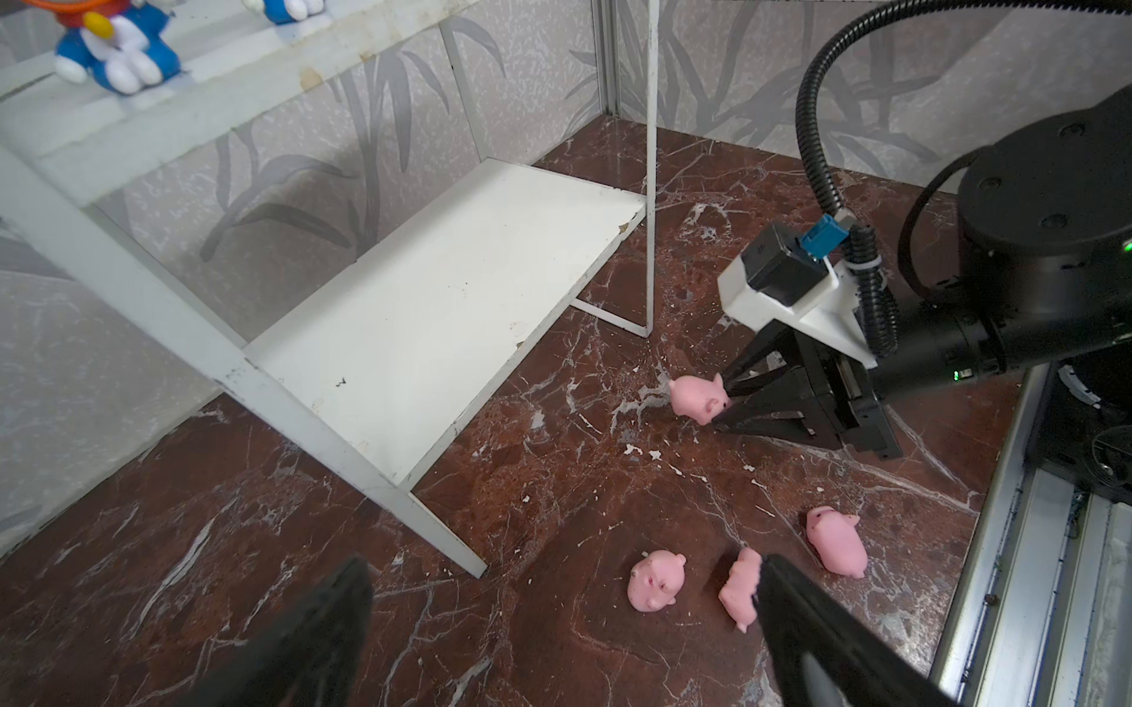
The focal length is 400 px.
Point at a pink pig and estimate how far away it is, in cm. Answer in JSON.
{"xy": [831, 528], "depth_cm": 29.2}
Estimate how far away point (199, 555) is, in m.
0.392
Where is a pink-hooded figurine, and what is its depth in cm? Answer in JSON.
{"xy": [701, 399], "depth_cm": 30.3}
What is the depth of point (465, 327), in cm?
28.3
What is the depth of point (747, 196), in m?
0.581
